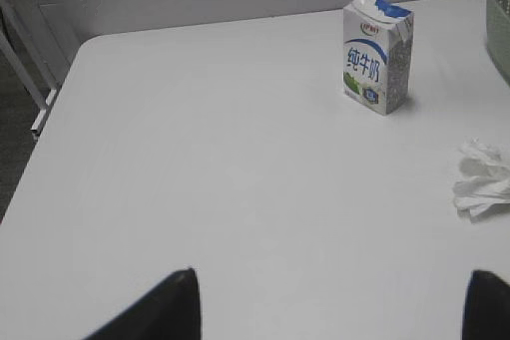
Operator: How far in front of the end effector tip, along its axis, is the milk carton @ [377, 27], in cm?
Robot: 36.8 cm
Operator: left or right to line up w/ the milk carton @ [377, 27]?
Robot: Right
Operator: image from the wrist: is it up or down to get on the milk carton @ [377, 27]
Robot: Up
